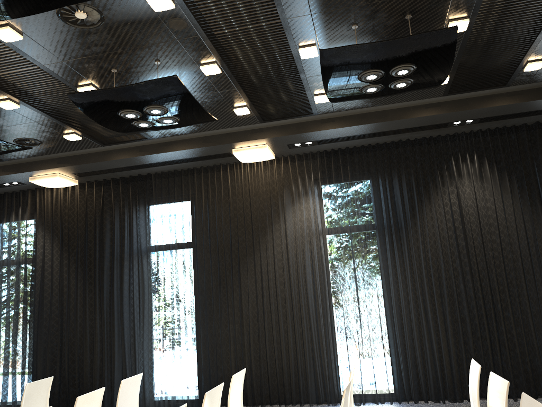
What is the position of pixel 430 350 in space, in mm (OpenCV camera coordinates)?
(2017, 1863, 5952)

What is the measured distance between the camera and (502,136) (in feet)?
20.7

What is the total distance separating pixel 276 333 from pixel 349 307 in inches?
41.8

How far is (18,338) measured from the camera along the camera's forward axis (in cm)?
729

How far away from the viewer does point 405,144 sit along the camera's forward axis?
21.6 ft

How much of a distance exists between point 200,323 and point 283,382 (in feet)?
4.62

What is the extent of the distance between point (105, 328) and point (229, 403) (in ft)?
12.5

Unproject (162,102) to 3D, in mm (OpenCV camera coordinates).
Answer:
(-986, -923, 4276)

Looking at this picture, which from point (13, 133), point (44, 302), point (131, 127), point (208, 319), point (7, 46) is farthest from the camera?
point (44, 302)

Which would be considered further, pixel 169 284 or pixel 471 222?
pixel 169 284

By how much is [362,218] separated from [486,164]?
1.78 metres

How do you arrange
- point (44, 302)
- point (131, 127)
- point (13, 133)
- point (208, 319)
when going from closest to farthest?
1. point (131, 127)
2. point (13, 133)
3. point (208, 319)
4. point (44, 302)

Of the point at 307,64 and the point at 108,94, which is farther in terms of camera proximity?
the point at 307,64

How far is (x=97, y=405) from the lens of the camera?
3.66 meters

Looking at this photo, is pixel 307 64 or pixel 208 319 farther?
pixel 208 319

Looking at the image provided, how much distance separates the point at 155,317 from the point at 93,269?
1299 mm

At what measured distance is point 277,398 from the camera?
6431mm

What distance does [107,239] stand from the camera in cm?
727

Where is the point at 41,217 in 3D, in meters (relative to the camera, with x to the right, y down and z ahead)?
(-3.73, 0.22, 7.60)

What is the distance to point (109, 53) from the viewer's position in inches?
163

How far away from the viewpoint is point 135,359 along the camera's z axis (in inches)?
267

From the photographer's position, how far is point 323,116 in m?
5.99

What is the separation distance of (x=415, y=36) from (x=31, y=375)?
702 cm
